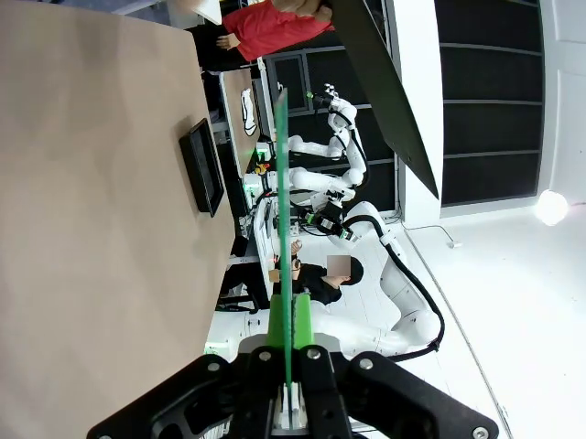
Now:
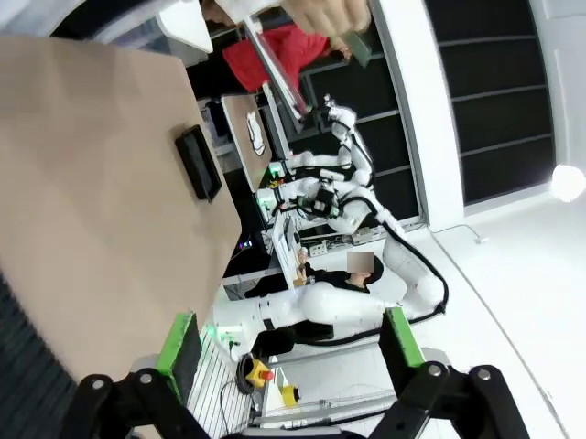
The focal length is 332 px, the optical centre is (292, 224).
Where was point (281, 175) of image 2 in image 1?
[267, 157]
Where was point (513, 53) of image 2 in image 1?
[515, 66]
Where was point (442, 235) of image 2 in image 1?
[415, 233]
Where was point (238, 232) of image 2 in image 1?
[232, 240]
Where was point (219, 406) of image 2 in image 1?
hidden
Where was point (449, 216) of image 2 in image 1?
[425, 215]
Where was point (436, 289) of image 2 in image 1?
[433, 325]
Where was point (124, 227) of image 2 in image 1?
[121, 276]
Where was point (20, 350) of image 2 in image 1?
out of view
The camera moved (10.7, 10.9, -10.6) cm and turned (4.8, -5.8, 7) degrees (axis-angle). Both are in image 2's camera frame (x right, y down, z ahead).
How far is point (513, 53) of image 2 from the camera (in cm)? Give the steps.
Match in image 1: (515, 66)
Lens distortion: too large to triangulate
Estimated depth ≈ 393.5 cm
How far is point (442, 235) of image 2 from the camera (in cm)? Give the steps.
Match in image 1: (415, 233)
Lens distortion: too large to triangulate
Estimated depth ≈ 485.4 cm
